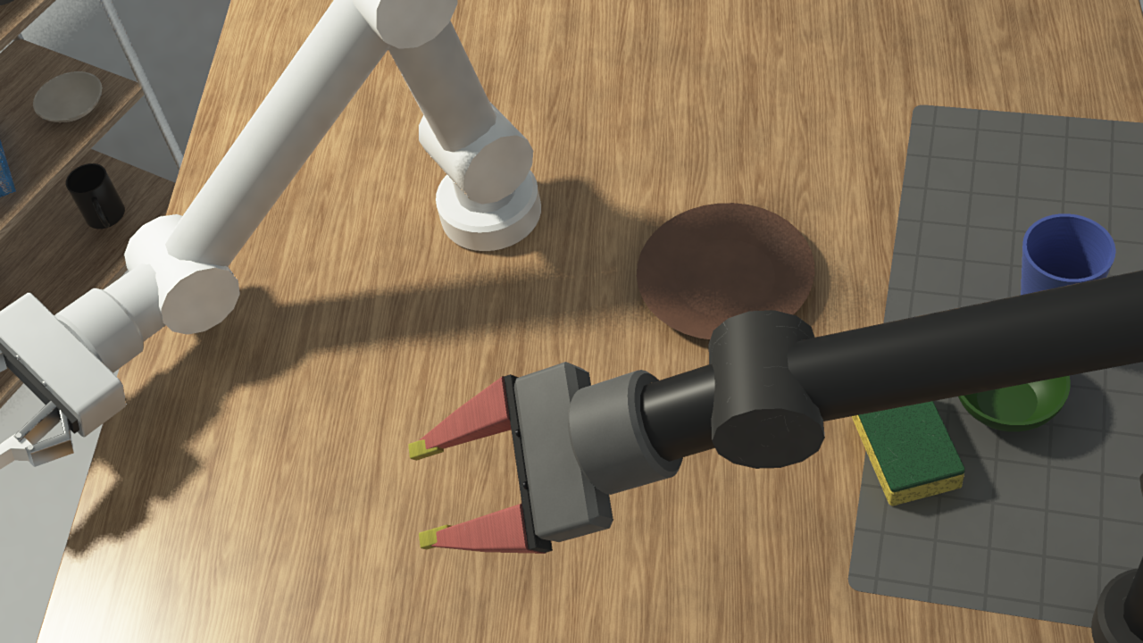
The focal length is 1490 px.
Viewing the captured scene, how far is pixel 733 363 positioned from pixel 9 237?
89.77 inches

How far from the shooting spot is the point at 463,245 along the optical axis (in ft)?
4.633

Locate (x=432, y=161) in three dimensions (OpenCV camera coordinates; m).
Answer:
(-0.140, -0.161, 1.495)

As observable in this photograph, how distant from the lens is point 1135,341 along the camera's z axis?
30.83 inches

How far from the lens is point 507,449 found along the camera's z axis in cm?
127.5

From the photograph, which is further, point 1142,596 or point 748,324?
point 1142,596

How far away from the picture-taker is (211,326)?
1.348 m

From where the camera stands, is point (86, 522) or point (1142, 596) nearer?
point (1142, 596)

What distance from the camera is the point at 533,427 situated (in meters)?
0.925

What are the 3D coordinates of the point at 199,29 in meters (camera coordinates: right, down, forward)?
(-0.785, -0.615, 3.138)

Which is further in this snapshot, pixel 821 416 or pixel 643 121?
pixel 643 121

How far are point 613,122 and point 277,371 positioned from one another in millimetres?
422

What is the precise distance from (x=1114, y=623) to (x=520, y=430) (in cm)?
47.7

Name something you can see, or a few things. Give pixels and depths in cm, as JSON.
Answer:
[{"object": "plate", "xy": [723, 267], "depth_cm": 136.5}]

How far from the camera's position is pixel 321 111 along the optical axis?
1223mm

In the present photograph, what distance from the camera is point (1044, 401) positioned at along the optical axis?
1235 mm

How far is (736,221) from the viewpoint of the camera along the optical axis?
1387 mm

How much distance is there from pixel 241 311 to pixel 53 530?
119.4 cm
